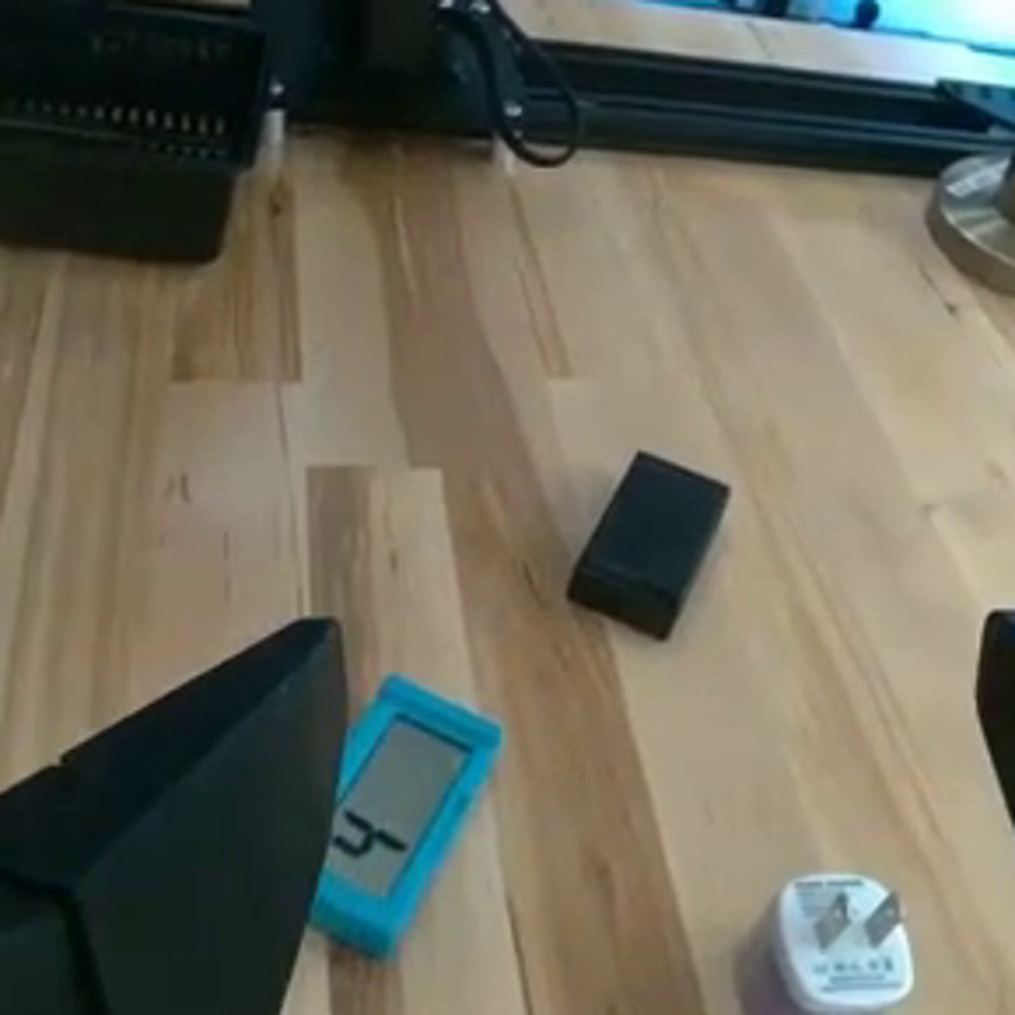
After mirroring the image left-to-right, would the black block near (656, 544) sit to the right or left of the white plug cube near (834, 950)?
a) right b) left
a) right
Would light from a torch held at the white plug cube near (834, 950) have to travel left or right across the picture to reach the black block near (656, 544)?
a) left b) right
a) left
